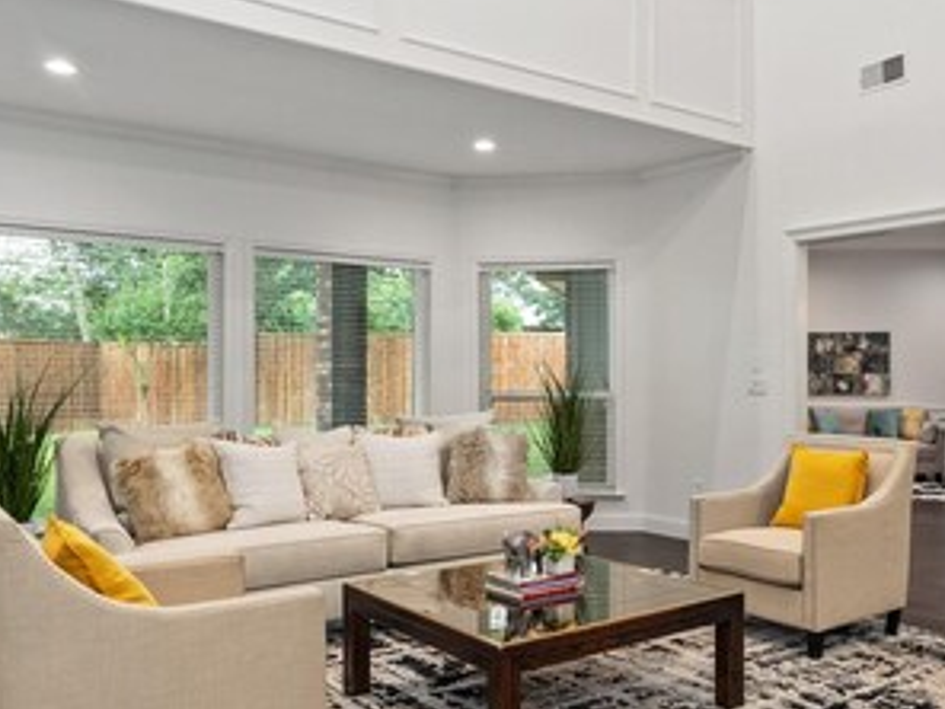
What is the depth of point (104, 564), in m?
2.466
